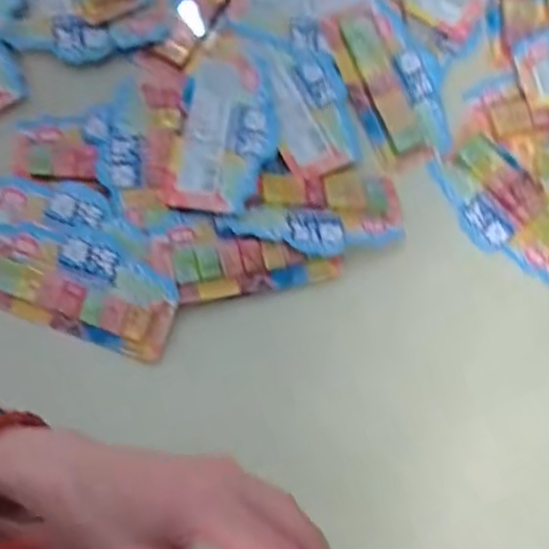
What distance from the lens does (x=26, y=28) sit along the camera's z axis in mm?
567

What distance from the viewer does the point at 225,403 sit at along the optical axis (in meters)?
0.555

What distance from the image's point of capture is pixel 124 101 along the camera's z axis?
548mm

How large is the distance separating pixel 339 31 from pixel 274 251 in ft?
0.670

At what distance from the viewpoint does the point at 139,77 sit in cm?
56.0

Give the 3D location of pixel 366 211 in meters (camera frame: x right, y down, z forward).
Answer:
(0.072, -0.046, 0.524)

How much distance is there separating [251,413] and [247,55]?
0.980 feet

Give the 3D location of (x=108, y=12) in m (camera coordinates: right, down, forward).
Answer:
(-0.137, -0.207, 0.569)

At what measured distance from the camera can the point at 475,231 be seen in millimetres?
551

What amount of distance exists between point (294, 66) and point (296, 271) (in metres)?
0.178

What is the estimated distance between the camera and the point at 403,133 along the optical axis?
56.6cm

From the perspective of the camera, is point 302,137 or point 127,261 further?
point 302,137

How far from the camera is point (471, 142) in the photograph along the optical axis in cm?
57.2

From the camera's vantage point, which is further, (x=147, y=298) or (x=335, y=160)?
(x=335, y=160)

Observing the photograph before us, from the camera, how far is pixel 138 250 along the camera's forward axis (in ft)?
1.636

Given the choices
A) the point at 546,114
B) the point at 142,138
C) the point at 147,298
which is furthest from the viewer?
the point at 546,114

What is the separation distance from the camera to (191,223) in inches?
19.84

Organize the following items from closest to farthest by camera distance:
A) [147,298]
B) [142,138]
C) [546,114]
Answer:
1. [147,298]
2. [142,138]
3. [546,114]

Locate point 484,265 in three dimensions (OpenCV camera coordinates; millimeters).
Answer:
(173, -4, 541)

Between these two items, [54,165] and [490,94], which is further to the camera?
[490,94]

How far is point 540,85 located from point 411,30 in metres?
0.120

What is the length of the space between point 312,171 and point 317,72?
0.295ft

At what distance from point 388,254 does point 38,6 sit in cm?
35.9
